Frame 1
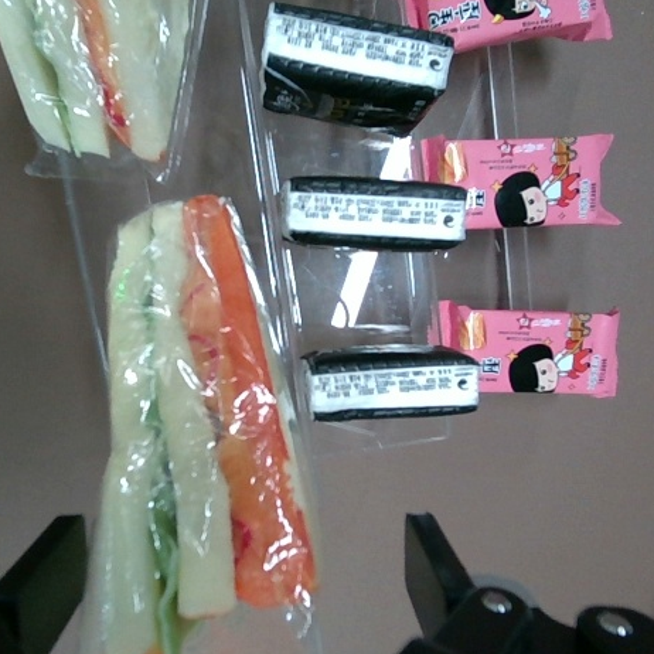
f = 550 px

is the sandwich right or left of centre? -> Left
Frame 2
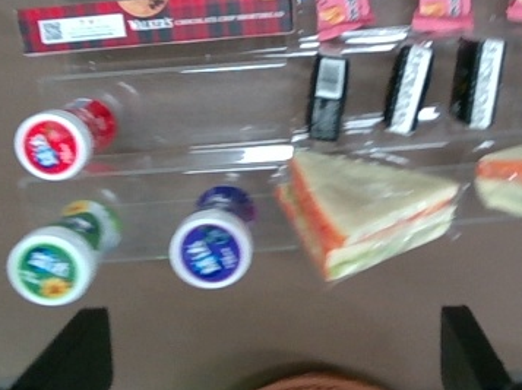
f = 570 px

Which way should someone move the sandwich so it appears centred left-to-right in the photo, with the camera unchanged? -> Left
